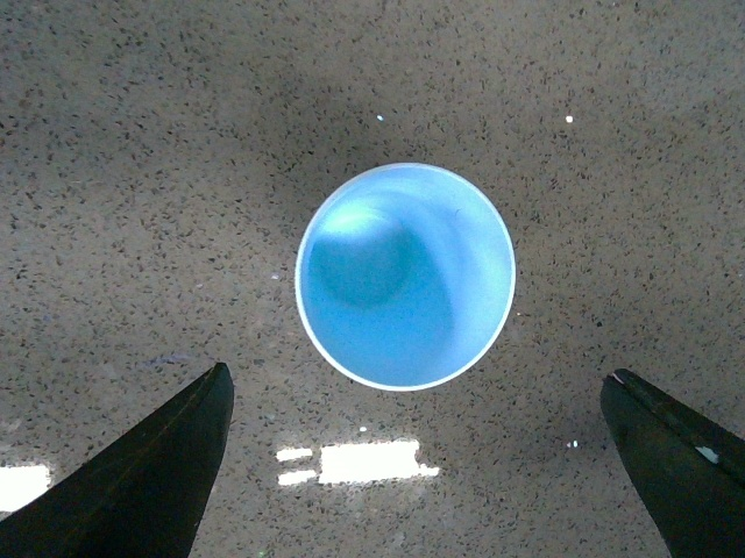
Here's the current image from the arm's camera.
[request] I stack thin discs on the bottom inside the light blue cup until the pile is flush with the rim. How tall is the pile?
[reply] 0.085m.
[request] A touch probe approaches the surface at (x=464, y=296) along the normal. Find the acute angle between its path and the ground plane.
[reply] 6°.
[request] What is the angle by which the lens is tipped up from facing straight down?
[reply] 12°.
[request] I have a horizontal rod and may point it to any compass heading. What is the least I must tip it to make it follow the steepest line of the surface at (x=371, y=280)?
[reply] 2°.
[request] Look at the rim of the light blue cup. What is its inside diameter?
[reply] 0.071m.
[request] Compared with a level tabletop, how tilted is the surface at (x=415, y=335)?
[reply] 81°.
